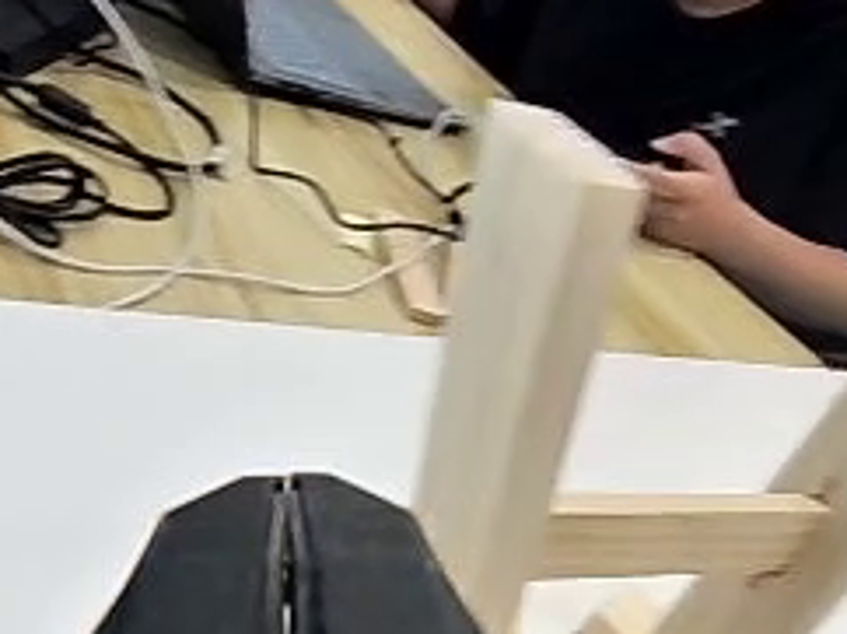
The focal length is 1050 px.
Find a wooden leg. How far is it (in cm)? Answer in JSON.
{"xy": [533, 264], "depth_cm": 21.0}
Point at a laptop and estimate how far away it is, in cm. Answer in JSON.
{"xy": [334, 61], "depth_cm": 96.4}
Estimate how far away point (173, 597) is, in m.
0.074
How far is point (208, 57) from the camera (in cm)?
87.0
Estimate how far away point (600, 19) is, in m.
1.081
